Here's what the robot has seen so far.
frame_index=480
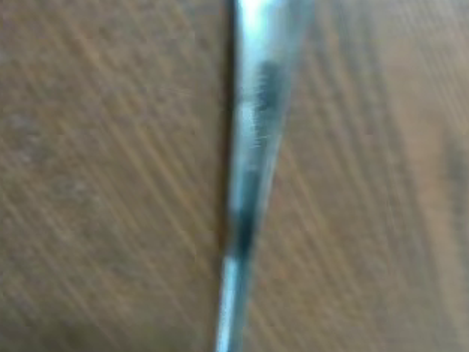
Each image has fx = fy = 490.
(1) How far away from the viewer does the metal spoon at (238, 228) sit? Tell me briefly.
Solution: I'd estimate 0.123 meters.
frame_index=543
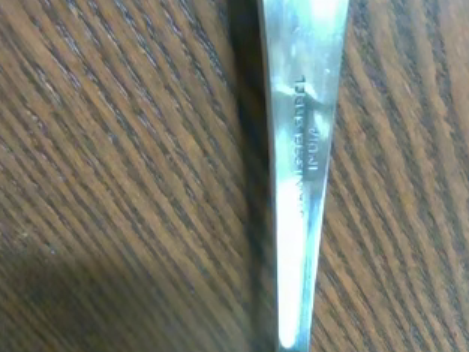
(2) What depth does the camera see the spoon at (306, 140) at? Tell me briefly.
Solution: Looks like 0.082 meters.
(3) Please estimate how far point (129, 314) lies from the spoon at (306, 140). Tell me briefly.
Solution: Around 0.045 meters, point to point.
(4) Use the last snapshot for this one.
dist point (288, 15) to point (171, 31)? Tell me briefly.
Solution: approx 0.019 meters
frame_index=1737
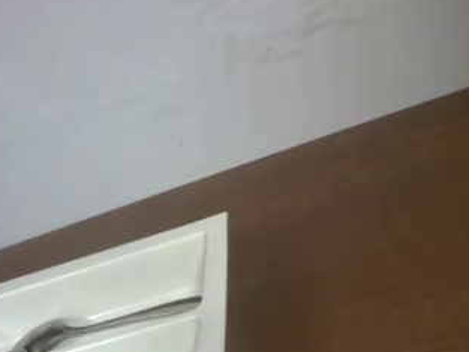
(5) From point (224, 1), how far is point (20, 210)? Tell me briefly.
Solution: It's about 0.367 meters.
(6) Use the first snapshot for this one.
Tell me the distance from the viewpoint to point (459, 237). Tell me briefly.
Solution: That's 0.122 meters.
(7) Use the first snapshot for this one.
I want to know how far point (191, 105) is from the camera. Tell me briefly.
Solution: Approximately 0.118 meters.
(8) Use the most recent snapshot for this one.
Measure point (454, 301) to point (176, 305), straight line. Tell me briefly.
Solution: Close to 0.221 meters.
